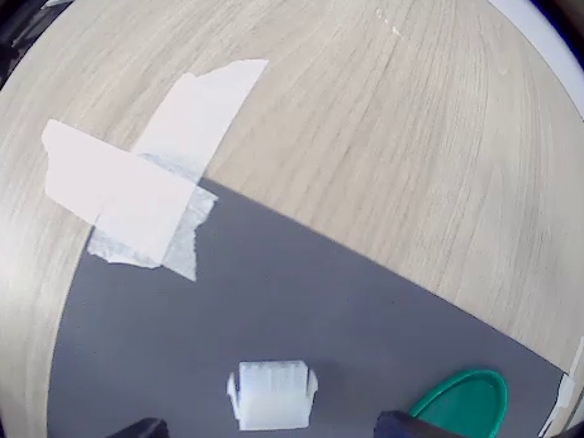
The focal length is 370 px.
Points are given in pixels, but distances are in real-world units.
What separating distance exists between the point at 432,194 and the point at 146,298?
12.1 centimetres

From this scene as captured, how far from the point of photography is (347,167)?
0.14 meters

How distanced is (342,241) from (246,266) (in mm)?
36

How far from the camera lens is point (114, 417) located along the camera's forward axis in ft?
0.34

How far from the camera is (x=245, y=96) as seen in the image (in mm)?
132

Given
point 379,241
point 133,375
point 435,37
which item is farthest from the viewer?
point 435,37

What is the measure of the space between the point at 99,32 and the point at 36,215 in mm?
100

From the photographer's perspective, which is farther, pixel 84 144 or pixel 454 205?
pixel 454 205

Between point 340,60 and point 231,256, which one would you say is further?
point 340,60

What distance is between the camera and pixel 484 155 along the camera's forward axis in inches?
6.02

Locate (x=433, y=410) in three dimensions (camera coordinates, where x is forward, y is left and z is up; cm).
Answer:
(12.8, -6.7, -8.6)

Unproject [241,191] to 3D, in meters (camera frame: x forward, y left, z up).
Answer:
(0.127, 0.018, 0.010)

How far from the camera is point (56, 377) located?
10.0 cm

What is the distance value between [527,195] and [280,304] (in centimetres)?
15.5

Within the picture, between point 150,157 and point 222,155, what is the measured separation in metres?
0.03

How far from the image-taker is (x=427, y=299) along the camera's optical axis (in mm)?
135

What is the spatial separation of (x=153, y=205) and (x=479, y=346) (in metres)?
0.16

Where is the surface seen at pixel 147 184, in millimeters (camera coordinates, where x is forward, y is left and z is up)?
(120, 52, 13)

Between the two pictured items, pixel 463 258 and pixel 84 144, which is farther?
pixel 463 258

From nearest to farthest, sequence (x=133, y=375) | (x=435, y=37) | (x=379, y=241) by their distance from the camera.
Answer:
(x=133, y=375) < (x=379, y=241) < (x=435, y=37)

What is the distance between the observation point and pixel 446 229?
5.56 inches

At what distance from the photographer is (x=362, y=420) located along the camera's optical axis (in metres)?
0.12

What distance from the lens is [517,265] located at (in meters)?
0.15
